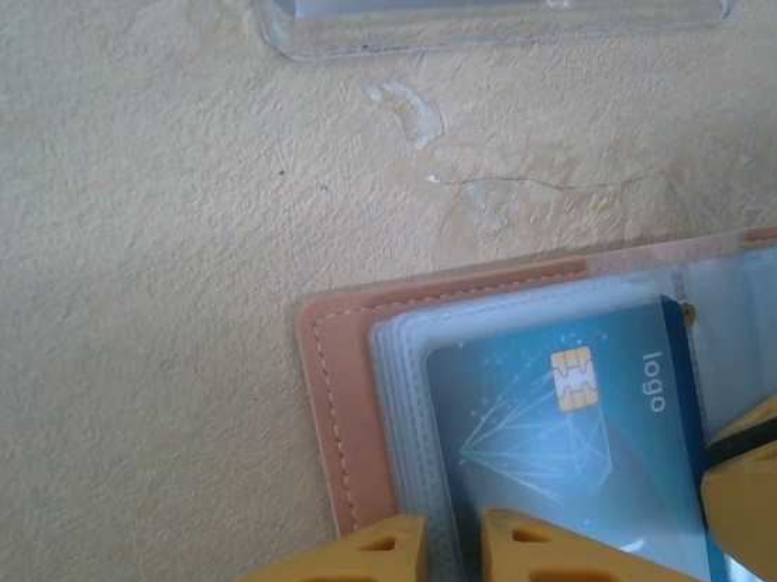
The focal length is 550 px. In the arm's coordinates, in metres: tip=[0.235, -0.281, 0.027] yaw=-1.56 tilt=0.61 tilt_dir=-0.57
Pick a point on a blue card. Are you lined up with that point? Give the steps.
Blue card: pixel (564, 437)
Spot straight below the gripper: (449, 534)
Offset right in the picture: about 0.021 m
Offset up in the picture: about 0.016 m
Picture right, in the arm's axes = (cos(yaw), sin(yaw)) = (cos(-1.56), sin(-1.56)) = (0.011, -1.000)
Picture up, in the arm's axes = (-sin(yaw), cos(yaw)) = (1.000, 0.011)
Move = offset right * picture right + offset up * picture up = 0.021 * (0.011, -1.000) + 0.016 * (1.000, 0.011) = (0.016, -0.021) m
Goal = tip + move = (0.235, -0.281) + (0.016, -0.021) = (0.251, -0.302) m
Length of the move = sqrt(0.016^2 + (-0.021)^2) = 0.026 m
Lined up (within 0.02 m)? 0.026 >= 0.02, so no
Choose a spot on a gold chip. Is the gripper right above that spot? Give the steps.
Gold chip: pixel (573, 378)
Spot straight below the gripper: (449, 534)
Offset right in the picture: about 0.022 m
Offset up in the picture: about 0.027 m
Picture right, in the arm's axes = (cos(yaw), sin(yaw)) = (cos(-1.56), sin(-1.56)) = (0.011, -1.000)
Picture up, in the arm's axes = (-sin(yaw), cos(yaw)) = (1.000, 0.011)
Move = offset right * picture right + offset up * picture up = 0.022 * (0.011, -1.000) + 0.027 * (1.000, 0.011) = (0.027, -0.022) m
Goal = tip + move = (0.235, -0.281) + (0.027, -0.022) = (0.262, -0.303) m
Length of the move = sqrt(0.027^2 + (-0.022)^2) = 0.035 m
Lined up (within 0.02 m)? 0.035 >= 0.02, so no
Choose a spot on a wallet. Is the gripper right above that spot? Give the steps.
Wallet: pixel (339, 409)
Spot straight below the gripper: (449, 534)
Offset right in the picture: about -0.018 m
Offset up in the picture: about 0.021 m
Picture right, in the arm's axes = (cos(yaw), sin(yaw)) = (cos(-1.56), sin(-1.56)) = (0.011, -1.000)
Picture up, in the arm's axes = (-sin(yaw), cos(yaw)) = (1.000, 0.011)
Move = offset right * picture right + offset up * picture up = -0.018 * (0.011, -1.000) + 0.021 * (1.000, 0.011) = (0.021, 0.018) m
Goal = tip + move = (0.235, -0.281) + (0.021, 0.018) = (0.256, -0.263) m
Length of the move = sqrt(0.021^2 + 0.018^2) = 0.028 m
Lined up (within 0.02 m)? 0.028 >= 0.02, so no
